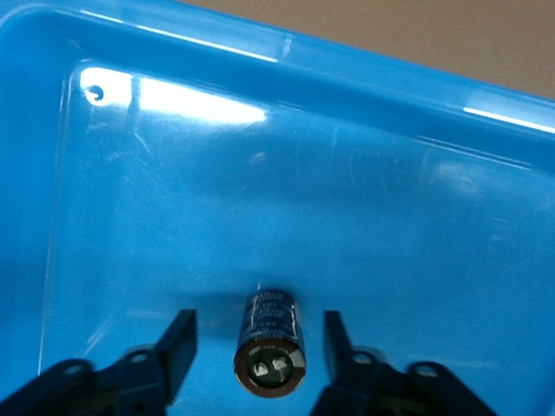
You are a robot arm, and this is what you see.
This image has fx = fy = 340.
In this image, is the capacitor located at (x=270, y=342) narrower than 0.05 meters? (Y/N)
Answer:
Y
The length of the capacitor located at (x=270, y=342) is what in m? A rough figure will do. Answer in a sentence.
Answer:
I'd say 0.05 meters.
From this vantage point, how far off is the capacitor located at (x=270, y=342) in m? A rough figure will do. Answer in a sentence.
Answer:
It's roughly 0.14 meters from the lens.
